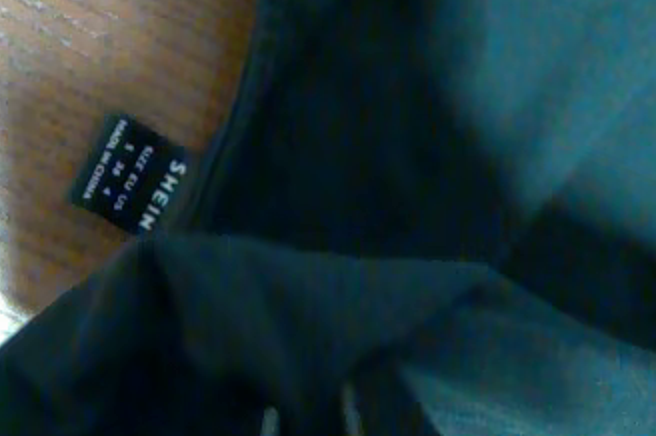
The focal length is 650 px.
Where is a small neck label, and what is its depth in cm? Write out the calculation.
Location: (125, 191)
Edges: (110, 220), (154, 132)
Span in pixels = sqrt((154 - 110)^2 + (220 - 132)^2) = 98 px
Real span ≈ 2.0 cm
Depth = focal length * real span / span in pixels = 650 * 2.0 / 98 = 13.3 cm
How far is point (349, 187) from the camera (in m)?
0.148
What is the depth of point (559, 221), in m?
0.169
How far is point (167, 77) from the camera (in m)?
0.137
